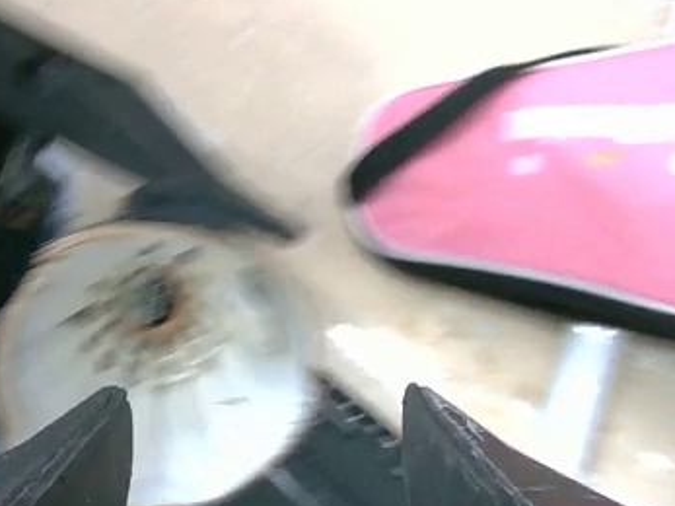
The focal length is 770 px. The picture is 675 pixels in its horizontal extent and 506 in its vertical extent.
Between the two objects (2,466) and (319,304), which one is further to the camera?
(319,304)

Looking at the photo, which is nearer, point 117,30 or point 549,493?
point 549,493

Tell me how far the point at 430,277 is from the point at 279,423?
0.254 metres

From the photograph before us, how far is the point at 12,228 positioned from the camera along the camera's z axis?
21.6cm

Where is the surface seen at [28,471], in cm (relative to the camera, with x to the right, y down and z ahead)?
(-4.0, 2.8, 9.3)

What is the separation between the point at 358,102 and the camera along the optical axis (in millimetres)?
481

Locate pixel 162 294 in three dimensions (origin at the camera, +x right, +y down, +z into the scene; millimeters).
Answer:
(-39, 9, 169)

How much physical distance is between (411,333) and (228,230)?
10.15 inches

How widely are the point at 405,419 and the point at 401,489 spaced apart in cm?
30.1

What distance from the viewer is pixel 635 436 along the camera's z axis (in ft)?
1.266

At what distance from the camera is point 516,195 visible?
1.321 ft

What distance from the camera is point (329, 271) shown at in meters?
0.471

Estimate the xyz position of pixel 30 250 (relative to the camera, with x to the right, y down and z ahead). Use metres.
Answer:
(-0.091, -0.001, 0.221)

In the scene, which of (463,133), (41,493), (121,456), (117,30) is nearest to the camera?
(41,493)

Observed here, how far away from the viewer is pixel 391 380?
44.3 centimetres

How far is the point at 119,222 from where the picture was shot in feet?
0.510

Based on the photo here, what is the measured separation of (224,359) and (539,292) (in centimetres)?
24.3

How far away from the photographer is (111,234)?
6.05 inches

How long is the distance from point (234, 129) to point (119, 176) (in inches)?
13.27

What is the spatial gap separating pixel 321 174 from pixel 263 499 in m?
0.204

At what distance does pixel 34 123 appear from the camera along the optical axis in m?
0.175

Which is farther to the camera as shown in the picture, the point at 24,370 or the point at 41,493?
the point at 24,370

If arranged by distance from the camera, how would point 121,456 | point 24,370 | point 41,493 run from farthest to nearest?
1. point 24,370
2. point 121,456
3. point 41,493
